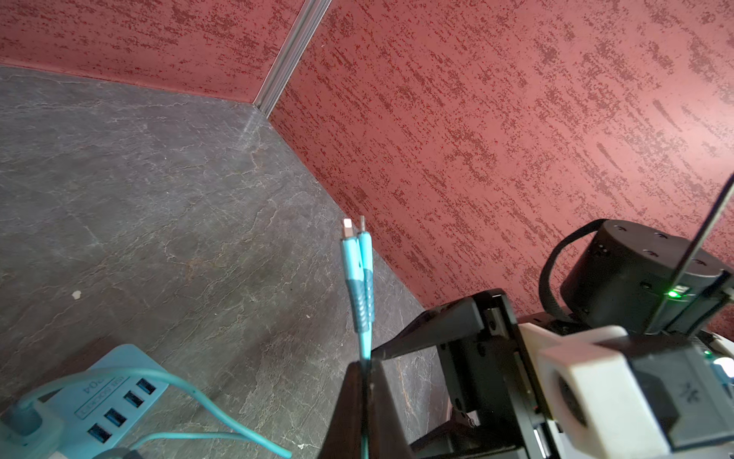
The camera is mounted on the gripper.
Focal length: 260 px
which one closer to camera, pixel (500,376) or pixel (452,125)?

Pixel (500,376)

Estimate how far from the lens pixel (273,257) is.

About 394 millimetres

Tell me if pixel (593,79) is beyond 800 millimetres from the camera. Answer yes or no.

No

Camera distance of pixel (366,370)?

About 87 millimetres

Along the camera's depth axis, how much farther is pixel (610,107) than pixel (642,245)?

About 308 millimetres

what's the real distance pixel (610,107) to pixel (642,245)

About 462 millimetres

